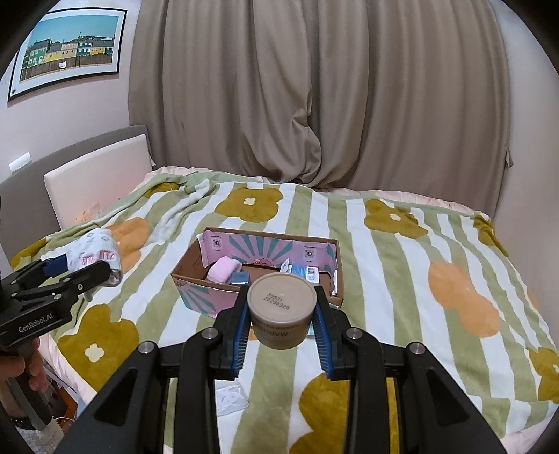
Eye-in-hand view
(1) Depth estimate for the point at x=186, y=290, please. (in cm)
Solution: about 36.9 cm
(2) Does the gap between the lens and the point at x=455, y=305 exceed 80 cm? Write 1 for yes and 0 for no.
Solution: 0
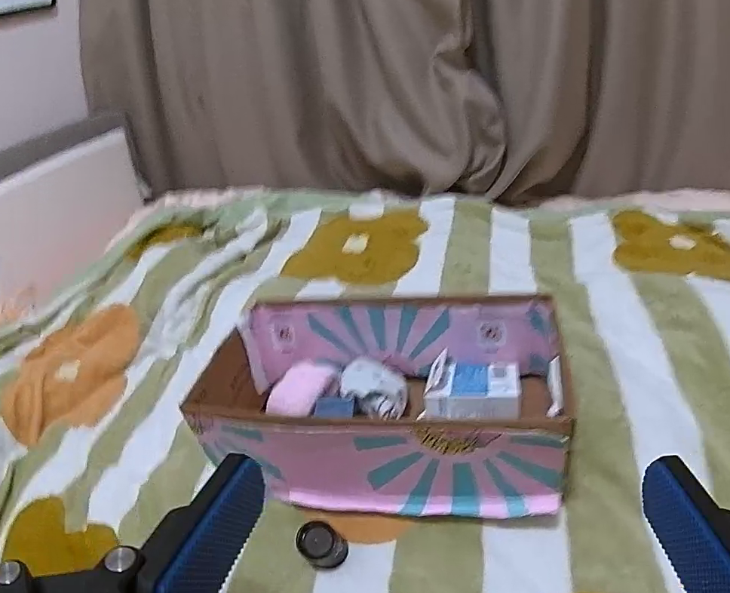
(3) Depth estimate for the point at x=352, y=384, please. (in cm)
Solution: about 42.6 cm
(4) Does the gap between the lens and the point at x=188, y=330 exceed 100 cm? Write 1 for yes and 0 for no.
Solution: 0
